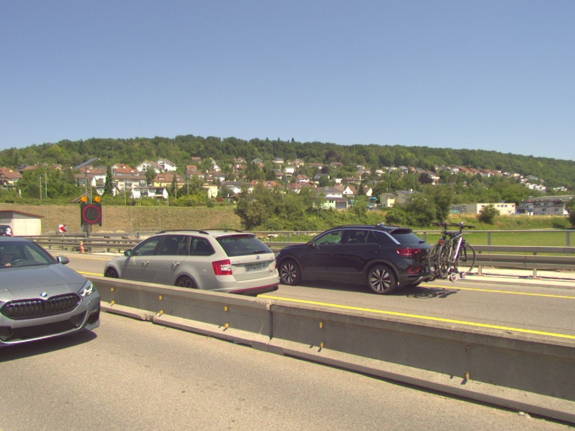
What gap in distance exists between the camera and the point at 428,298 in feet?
28.4

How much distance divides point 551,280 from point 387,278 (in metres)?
4.70

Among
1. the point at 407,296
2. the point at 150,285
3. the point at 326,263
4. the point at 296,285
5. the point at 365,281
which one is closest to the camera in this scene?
the point at 296,285

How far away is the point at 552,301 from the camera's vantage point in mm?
8183

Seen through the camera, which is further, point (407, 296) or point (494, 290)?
point (494, 290)

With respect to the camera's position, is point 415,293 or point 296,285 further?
point 415,293

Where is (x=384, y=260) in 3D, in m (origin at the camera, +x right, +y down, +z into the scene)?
(2.11, 0.96, 9.08)

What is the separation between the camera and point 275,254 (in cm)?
722

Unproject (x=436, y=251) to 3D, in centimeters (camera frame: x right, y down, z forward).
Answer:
(306, 73, 862)

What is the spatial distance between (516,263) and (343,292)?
491 centimetres

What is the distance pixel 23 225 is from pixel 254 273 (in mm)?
69292

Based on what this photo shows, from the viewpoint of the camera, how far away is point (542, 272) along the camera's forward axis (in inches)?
458

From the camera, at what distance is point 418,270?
8629 mm

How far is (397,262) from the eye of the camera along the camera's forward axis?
8.88m

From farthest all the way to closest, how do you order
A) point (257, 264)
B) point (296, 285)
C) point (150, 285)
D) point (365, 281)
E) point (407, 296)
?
1. point (365, 281)
2. point (407, 296)
3. point (150, 285)
4. point (296, 285)
5. point (257, 264)

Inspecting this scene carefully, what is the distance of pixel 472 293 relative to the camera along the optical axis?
9161 mm

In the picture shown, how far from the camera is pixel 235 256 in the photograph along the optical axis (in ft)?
22.4

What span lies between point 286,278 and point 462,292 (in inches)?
173

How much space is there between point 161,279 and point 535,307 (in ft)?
22.4

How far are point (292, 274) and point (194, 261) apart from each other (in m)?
1.79

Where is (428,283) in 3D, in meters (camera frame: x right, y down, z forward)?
(2.94, 1.39, 8.73)

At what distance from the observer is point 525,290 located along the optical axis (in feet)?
32.3

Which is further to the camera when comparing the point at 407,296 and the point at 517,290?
the point at 517,290
